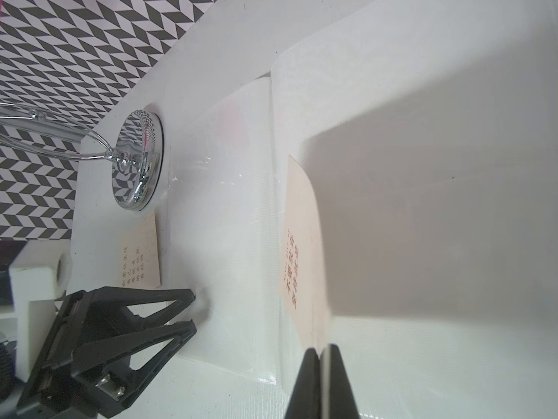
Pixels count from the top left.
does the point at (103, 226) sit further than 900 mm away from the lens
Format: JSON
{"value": false}
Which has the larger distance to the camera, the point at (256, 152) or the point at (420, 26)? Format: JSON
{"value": "point at (256, 152)"}
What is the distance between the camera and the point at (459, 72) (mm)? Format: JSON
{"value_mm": 139}
